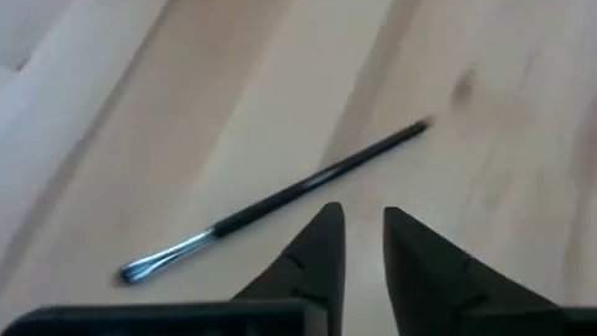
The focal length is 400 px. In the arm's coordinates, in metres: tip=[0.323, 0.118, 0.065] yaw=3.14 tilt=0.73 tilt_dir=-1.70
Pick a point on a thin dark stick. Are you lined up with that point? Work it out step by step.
Thin dark stick: pixel (136, 272)
Where the gripper would land if lowered vertically: (345, 247)
Gap right in the image: about -0.074 m
Gap up in the image: about -0.010 m
Image right, in the arm's axes = (cos(yaw), sin(yaw)) = (cos(3.14), sin(3.14)) = (-1.000, 0.002)
Image up, in the arm's axes = (-sin(yaw), cos(yaw)) = (-0.002, -1.000)
Move = gap right * image right + gap up * image up = -0.074 * (-1.000, 0.002) + (-0.010) * (-0.002, -1.000) = (0.074, 0.010) m
New position = tip + move = (0.323, 0.118) + (0.074, 0.010) = (0.397, 0.128) m
Length of the move = sqrt(0.074^2 + 0.010^2) = 0.075 m
Lined up (within 0.02 m)? 0.075 >= 0.02, so no
